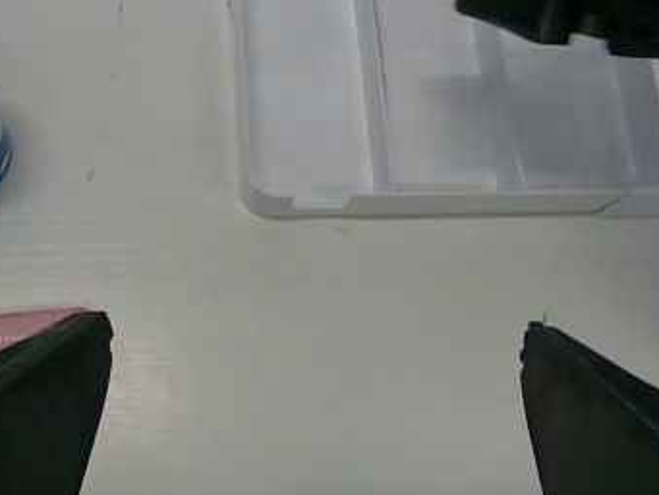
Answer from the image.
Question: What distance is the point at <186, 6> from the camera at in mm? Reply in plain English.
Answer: From the viewpoint of this photo, the point at <186, 6> is 456 mm away.

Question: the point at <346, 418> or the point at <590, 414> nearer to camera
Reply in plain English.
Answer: Depth-wise, of the point at <346, 418> and the point at <590, 414>, the nearer is the point at <590, 414>.

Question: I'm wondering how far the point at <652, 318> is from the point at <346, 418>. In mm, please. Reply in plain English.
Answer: Measured point to point, the point at <346, 418> and the point at <652, 318> are 209 mm apart.

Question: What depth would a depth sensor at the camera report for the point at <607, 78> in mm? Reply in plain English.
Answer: The z-distance from the camera to the point at <607, 78> is 509 mm.

